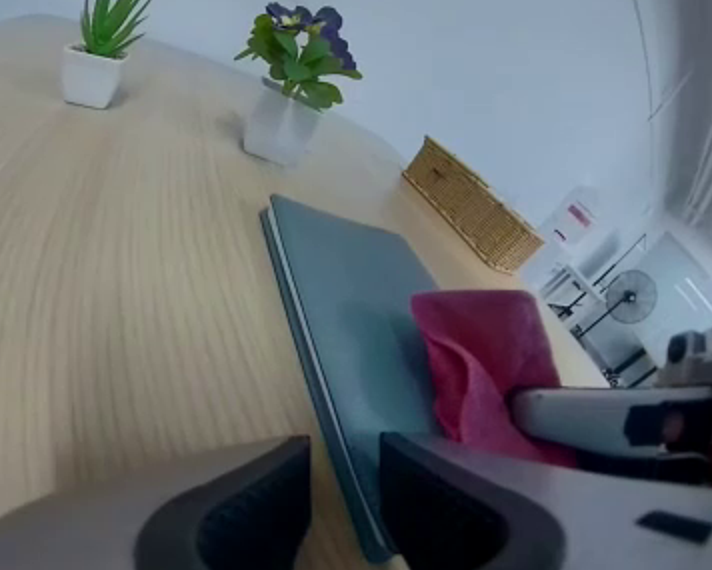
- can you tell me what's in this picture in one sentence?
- a gripper is over a table with a teal-grey notebook, a pink cloth, some potted plants and a wicker basket, and there's a fan in the background.
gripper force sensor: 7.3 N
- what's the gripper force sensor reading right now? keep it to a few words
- 7.3 N
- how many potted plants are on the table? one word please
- two
- I'd like the distance from the camera to pixel x=257, y=69. Report lengths in inches.
- Around 27.0 inches
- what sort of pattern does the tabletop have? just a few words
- light streaky wood grain
